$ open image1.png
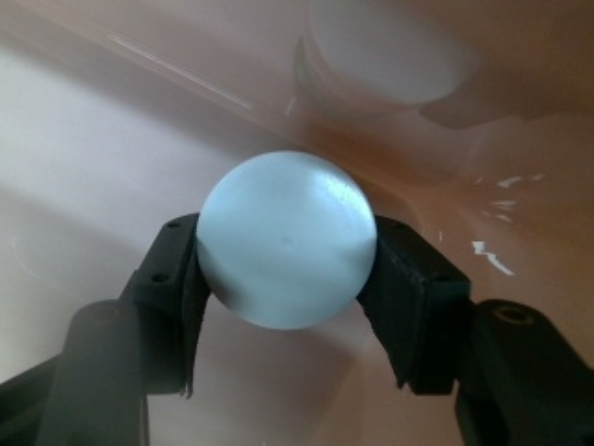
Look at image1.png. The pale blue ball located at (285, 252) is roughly 4 centimetres across.
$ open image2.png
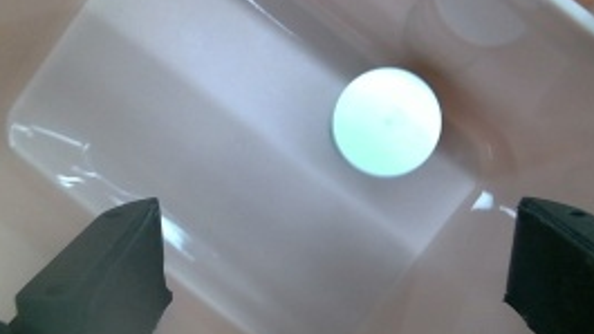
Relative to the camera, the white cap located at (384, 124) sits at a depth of 18 centimetres.
